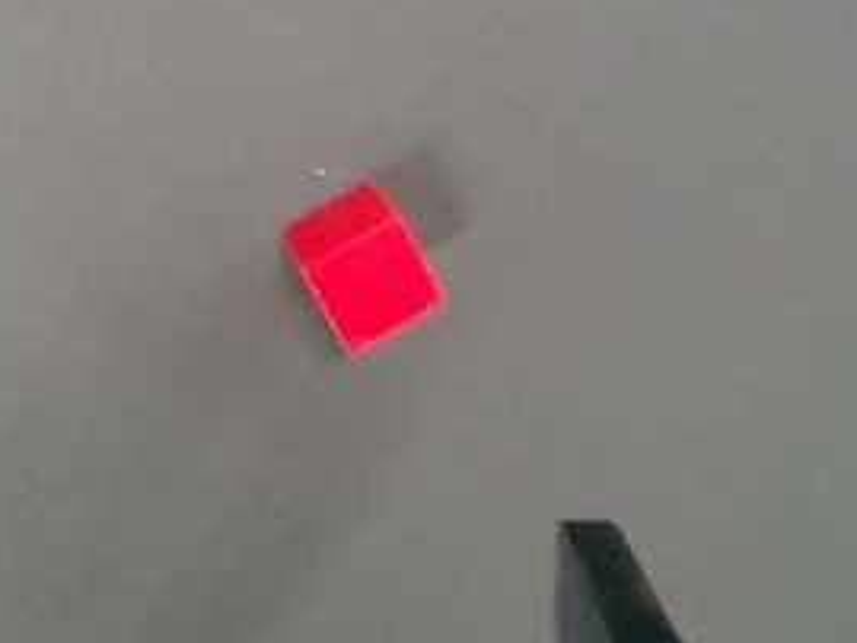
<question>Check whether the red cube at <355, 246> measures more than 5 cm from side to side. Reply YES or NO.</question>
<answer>NO</answer>
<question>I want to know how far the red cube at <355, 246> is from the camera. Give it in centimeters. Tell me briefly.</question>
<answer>Close to 38.3 cm.</answer>
